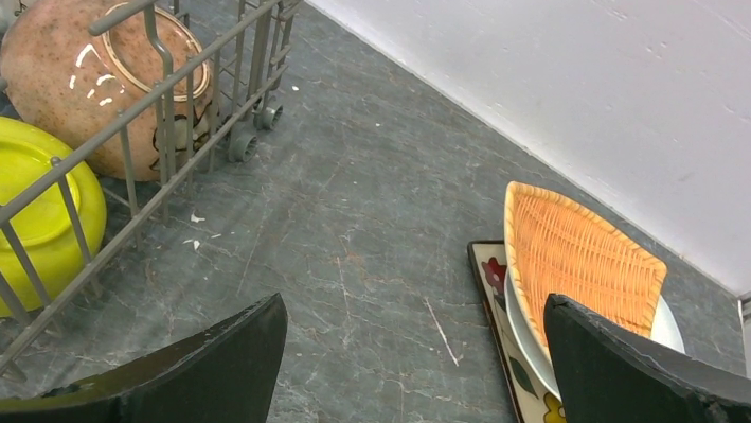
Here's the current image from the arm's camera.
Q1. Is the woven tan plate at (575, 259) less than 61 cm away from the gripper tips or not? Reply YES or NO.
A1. YES

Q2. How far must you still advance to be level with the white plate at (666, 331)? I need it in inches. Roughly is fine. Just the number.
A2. 6

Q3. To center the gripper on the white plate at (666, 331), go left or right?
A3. right

